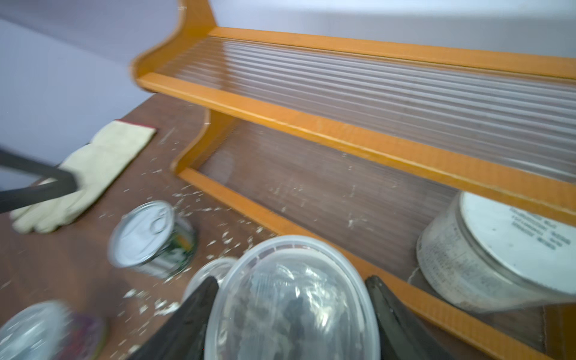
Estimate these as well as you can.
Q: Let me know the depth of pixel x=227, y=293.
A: I'd say 8.1 cm.
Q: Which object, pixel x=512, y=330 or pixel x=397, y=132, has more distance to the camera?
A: Pixel x=512, y=330 is the more distant one.
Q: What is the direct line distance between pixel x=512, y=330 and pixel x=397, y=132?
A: They're about 21.3 cm apart.
